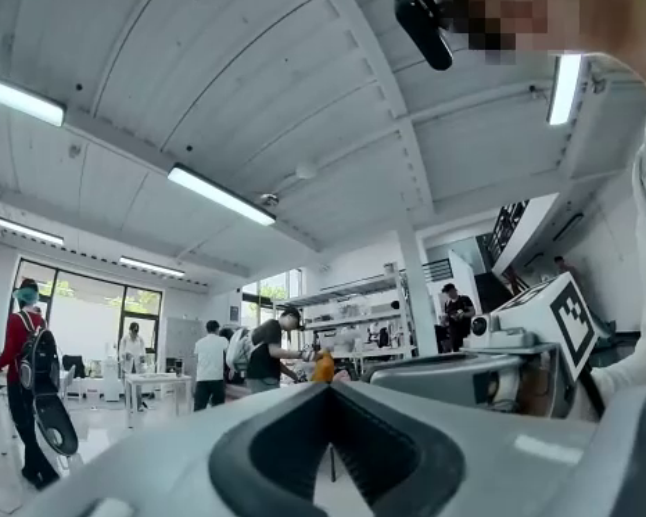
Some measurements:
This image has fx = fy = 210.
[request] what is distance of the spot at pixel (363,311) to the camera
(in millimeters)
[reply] 2628mm
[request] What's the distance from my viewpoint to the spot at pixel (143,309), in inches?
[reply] 161.5in
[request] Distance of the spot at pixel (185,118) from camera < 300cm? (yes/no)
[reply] Yes
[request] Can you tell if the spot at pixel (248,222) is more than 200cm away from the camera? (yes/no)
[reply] Yes
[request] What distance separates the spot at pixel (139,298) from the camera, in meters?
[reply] 4.101m
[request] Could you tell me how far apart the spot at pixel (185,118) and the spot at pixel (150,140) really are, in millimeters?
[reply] 451mm
